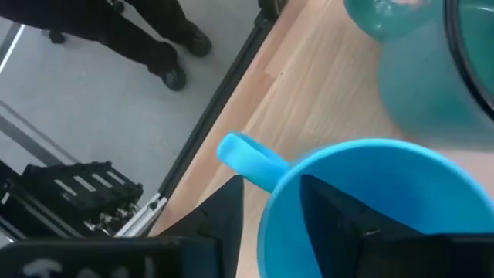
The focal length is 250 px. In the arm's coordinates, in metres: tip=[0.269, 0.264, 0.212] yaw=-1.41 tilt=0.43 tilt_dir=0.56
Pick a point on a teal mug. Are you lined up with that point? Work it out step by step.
Teal mug: at (421, 62)
Where the gripper would land: (272, 183)
Offset right in the picture ≈ 0.068 m
Offset up in the picture ≈ 0.055 m
Picture right, in the arm's axes = (cos(yaw), sin(yaw)) = (cos(-1.41), sin(-1.41)) = (0.160, -0.987)
Picture up, in the arm's axes = (-sin(yaw), cos(yaw)) = (0.987, 0.160)
Move = offset right · picture right + offset up · picture up = 0.068 · (0.160, -0.987) + 0.055 · (0.987, 0.160) = (0.065, -0.058) m
New position = tip + move = (0.269, 0.264) + (0.065, -0.058) = (0.334, 0.206) m
Distance to move = √(0.065² + (-0.058)²) = 0.087 m
Lined up (within 0.02 m)? 0.087 ≥ 0.02, so no
